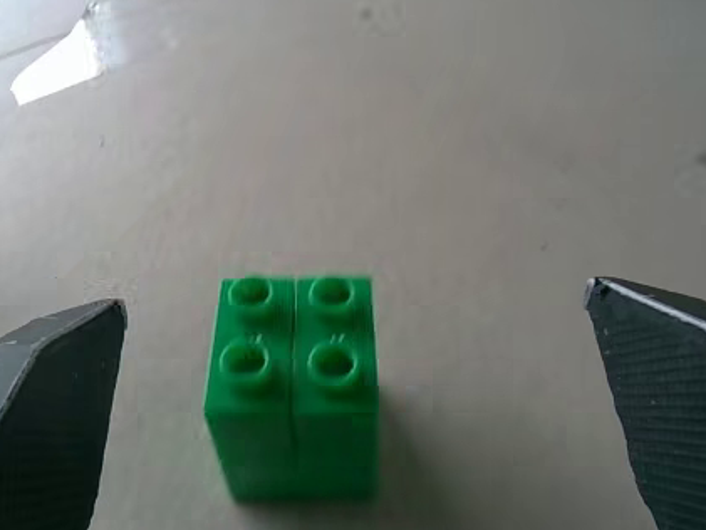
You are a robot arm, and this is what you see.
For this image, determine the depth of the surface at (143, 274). 17.4 cm
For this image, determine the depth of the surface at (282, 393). 11.0 cm
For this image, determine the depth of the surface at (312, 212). 18.6 cm
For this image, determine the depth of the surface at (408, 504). 12.9 cm
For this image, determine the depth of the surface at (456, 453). 13.6 cm
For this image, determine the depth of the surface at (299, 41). 24.7 cm
